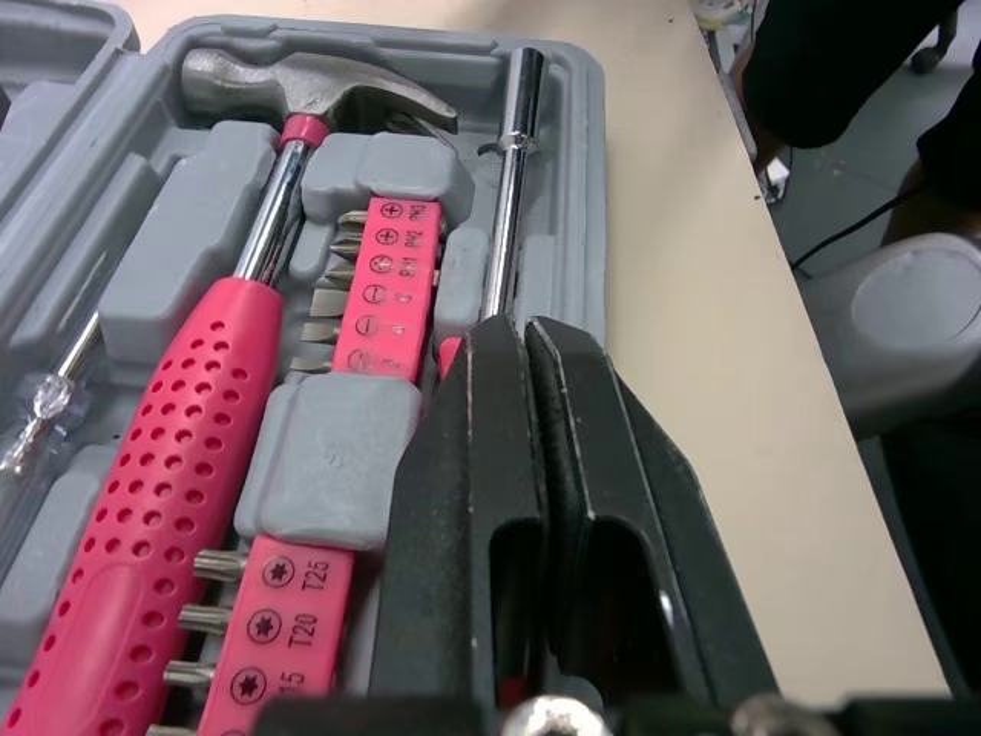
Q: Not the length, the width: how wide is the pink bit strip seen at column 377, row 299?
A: 16 millimeters
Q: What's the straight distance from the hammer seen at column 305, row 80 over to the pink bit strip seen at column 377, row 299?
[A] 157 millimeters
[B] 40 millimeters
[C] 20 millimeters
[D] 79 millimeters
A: D
